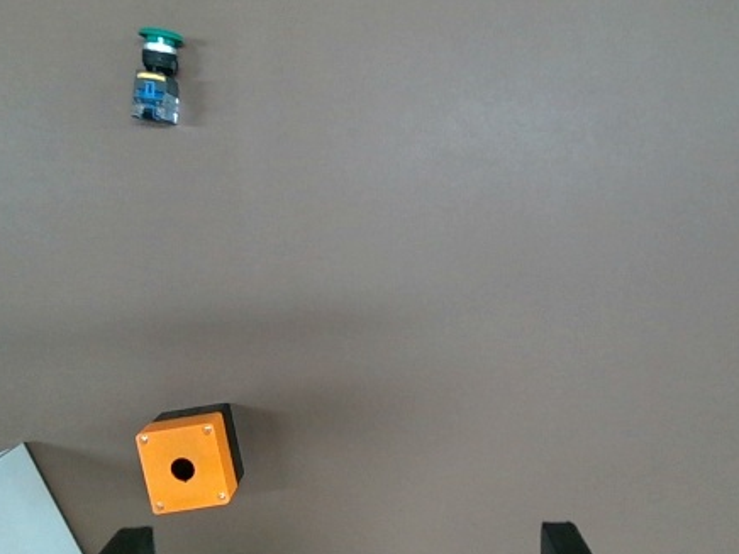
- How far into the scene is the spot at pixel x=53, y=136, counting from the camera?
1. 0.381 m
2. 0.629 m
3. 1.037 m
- 2
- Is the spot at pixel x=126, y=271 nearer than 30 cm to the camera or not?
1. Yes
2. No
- 2
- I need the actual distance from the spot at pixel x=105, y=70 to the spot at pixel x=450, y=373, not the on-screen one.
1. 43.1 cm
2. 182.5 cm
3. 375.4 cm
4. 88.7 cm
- 1
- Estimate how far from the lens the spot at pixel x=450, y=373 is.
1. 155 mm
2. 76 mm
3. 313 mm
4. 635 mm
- 4
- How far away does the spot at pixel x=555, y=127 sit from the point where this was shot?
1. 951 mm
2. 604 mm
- 2
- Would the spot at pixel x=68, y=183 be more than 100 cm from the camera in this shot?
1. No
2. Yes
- 1
